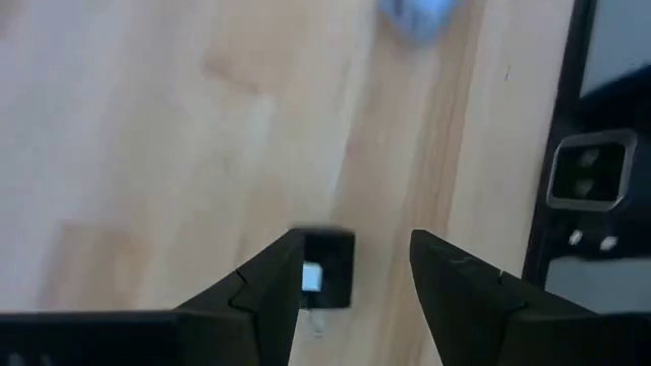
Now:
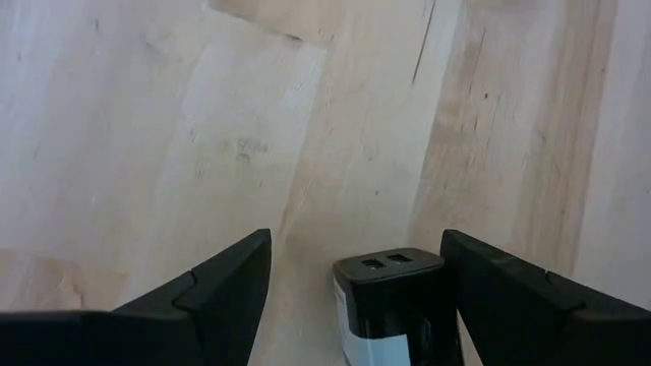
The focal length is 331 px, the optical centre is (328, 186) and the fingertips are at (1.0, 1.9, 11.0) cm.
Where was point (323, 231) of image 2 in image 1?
[275, 208]
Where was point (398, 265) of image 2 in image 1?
[320, 232]
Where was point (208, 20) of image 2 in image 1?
[203, 84]
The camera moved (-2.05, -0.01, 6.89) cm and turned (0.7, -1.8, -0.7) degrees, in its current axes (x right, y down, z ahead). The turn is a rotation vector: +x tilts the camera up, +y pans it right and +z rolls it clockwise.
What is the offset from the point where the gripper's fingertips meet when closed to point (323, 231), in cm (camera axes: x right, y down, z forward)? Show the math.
In image 1: (275, 208)
Lens distortion: small
Without the rotation = (275, 208) rotated by (-0.7, 1.8, 0.7) degrees = (285, 211)
Parallax in x = 285 − 323 = -38 px
Pixels from centre = 285 − 328 = -43 px
Depth = (focal length × move right − pixels from centre × move ahead) ÷ parallax = (331 × (-2.05) − (-43) × 6.89) ÷ (-38) = (-678.55 − (-296.27)) ÷ (-38) = -382.28 ÷ (-38) = 10.1 cm
Right of the camera = (x − centre x) × depth ÷ focal length = (323 − 328) × 10.1 ÷ 331 = -0.2 cm
Down from the camera = (y − centre y) × depth ÷ focal length = (231 − 186) × 10.1 ÷ 331 = 1.4 cm
Offset = (right, down, depth) − fingertips = (-0.2, 1.4, 10.1) − (1.0, 1.9, 11.0) = (-1.2, -0.5, -0.9) cm
Would the fingertips close on that exact spot? yes
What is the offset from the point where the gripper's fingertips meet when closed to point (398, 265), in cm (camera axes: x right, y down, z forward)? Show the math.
In image 1: (320, 232)
Lens distortion: small
Without the rotation = (320, 232) rotated by (-0.7, 1.8, 0.7) degrees = (330, 236)
Parallax in x = 330 − 398 = -68 px
Pixels from centre = 330 − 328 = 2 px
Depth = (focal length × move right − pixels from centre × move ahead) ÷ parallax = (331 × (-2.05) − 2 × 6.89) ÷ (-68) = (-678.55 − 13.78) ÷ (-68) = -692.33 ÷ (-68) = 10.2 cm
Right of the camera = (x − centre x) × depth ÷ focal length = (398 − 328) × 10.2 ÷ 331 = 2.2 cm
Down from the camera = (y − centre y) × depth ÷ focal length = (265 − 186) × 10.2 ÷ 331 = 2.4 cm
Offset = (right, down, depth) − fingertips = (2.2, 2.4, 10.2) − (1.0, 1.9, 11.0) = (1.2, 0.5, -0.8) cm
Would the fingertips close on that exact spot? yes
